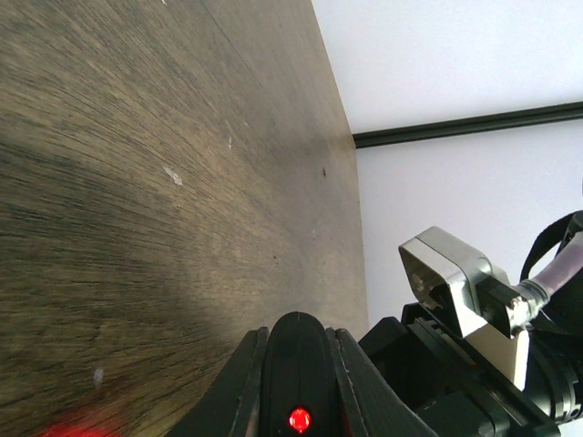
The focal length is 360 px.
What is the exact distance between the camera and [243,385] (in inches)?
2.60

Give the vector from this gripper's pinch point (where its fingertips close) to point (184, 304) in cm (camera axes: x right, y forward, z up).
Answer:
(-3.5, 1.6, 0.9)

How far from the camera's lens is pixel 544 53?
599mm

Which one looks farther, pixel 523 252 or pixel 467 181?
pixel 467 181

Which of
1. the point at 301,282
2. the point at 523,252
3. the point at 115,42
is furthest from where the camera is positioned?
the point at 523,252

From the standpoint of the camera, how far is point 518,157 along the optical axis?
2.585ft

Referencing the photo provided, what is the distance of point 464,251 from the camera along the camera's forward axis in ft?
0.535

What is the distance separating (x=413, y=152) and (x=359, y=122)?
0.152m

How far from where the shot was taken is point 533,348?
0.668ft

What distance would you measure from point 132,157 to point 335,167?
1.321 feet

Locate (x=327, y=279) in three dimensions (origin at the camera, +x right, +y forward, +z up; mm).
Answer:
(32, 353, -57)

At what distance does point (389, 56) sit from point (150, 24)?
1.860 ft

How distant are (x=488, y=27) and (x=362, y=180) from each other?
0.404 meters

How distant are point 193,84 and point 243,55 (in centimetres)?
6.5

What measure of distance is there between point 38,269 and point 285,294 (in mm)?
157

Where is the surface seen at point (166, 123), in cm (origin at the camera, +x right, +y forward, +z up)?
(-4.0, 11.0, 3.1)

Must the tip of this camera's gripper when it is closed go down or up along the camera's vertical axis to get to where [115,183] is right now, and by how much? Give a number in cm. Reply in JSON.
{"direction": "up", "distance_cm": 4.4}

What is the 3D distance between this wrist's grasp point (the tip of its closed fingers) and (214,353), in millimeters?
44

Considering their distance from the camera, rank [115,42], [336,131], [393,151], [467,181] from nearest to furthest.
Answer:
1. [115,42]
2. [336,131]
3. [467,181]
4. [393,151]

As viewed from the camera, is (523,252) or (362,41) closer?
(362,41)

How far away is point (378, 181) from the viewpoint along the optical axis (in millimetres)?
850

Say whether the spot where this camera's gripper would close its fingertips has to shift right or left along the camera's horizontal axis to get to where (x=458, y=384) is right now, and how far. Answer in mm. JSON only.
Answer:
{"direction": "right", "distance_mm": 79}

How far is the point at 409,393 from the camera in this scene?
0.690ft

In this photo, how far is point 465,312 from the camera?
0.163 metres

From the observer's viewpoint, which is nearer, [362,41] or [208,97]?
[208,97]

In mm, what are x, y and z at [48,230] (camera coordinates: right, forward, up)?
(-48, 69, -2)

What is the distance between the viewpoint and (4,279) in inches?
2.36
